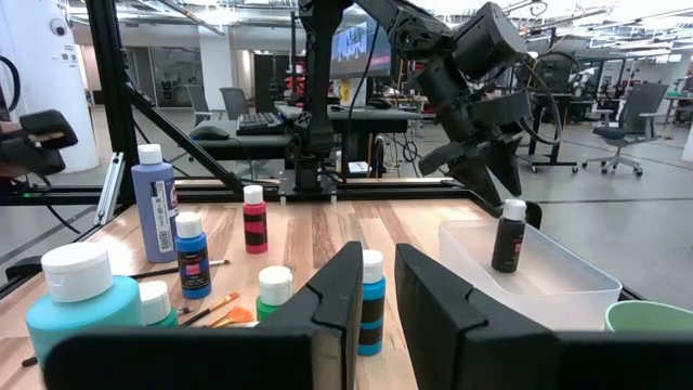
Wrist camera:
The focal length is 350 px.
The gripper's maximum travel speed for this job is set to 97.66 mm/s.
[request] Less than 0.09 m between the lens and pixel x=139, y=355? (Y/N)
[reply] Y
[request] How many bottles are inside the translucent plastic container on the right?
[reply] There is one bottle inside the translucent container.
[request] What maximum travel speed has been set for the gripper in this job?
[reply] 97.66 mm/s
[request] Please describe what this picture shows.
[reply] The picture shows a robot gripper above a wooden work surface holding paint bottles, brushes, a translucent container and a green bowl, with a black robotic arm and an open office or laboratory space behind.
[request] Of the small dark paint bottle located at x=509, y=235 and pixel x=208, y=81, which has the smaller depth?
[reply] The small dark paint bottle located at x=509, y=235
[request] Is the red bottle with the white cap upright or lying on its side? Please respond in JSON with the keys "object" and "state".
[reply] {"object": "red bottle", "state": "upright"}
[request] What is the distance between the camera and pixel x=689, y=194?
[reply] 3.73 m
